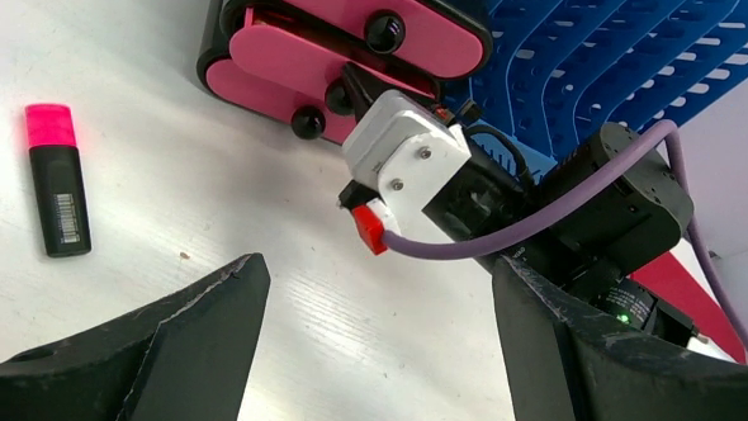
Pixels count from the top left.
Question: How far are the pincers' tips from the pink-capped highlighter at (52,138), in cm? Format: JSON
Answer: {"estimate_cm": 28.8}

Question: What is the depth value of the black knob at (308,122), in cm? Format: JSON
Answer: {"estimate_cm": 43.1}

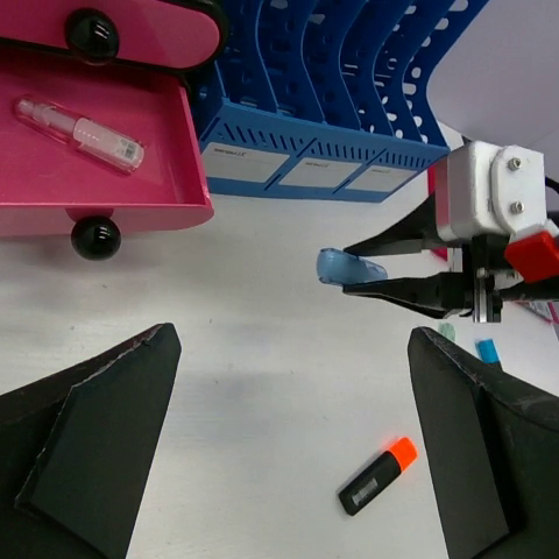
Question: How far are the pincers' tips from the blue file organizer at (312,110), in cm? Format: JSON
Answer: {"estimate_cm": 33.5}

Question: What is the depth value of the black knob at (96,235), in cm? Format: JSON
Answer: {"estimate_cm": 29.2}

